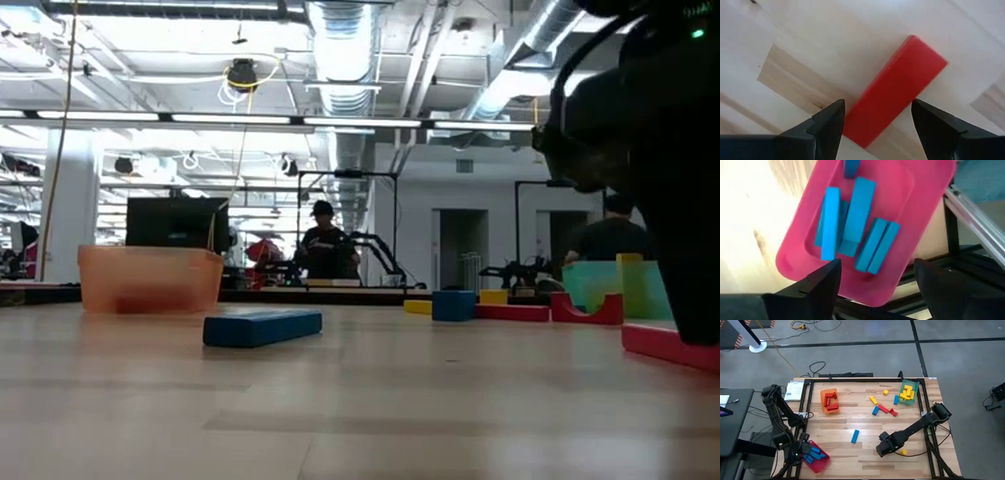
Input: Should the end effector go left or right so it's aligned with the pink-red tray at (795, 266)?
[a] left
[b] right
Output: a
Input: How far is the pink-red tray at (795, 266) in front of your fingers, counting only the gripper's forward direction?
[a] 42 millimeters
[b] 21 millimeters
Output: a
